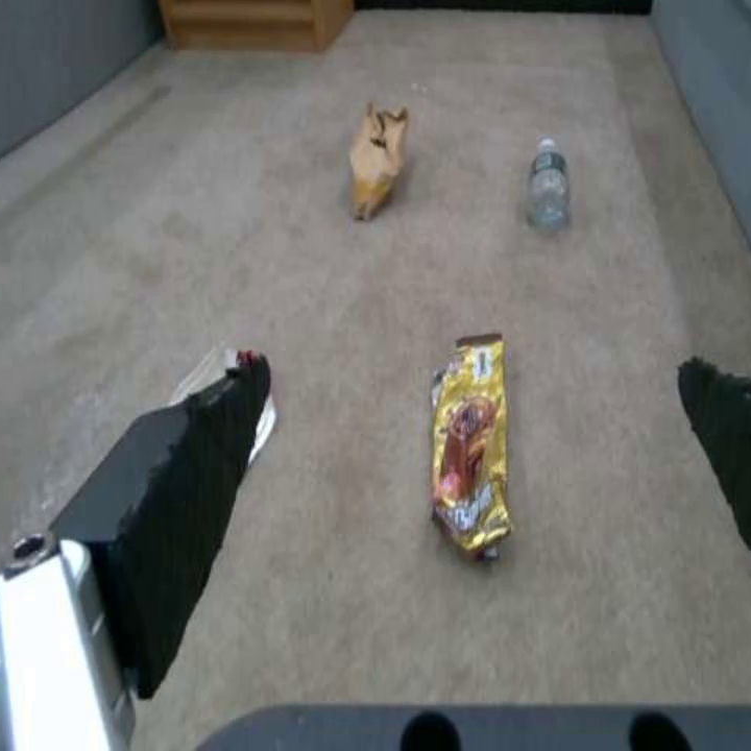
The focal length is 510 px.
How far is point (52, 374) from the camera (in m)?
0.545
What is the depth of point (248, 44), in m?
1.231
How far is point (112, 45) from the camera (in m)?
1.120
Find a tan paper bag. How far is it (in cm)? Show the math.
Position in the image: (377, 158)
Edges: (349, 160), (404, 163)
Apparent size = sqrt((404 - 349)^2 + (163 - 160)^2) = 55 px
Real size ≈ 8.0 cm
Depth = focal length * real size / apparent size = 510 * 8.0 / 55 = 74.2 cm
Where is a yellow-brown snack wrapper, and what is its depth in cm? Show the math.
Position in the image: (470, 442)
Edges: (465, 338), (473, 553)
Apparent size = sqrt((473 - 465)^2 + (553 - 338)^2) = 215 px
Real size ≈ 19.4 cm
Depth = focal length * real size / apparent size = 510 * 19.4 / 215 = 46.0 cm
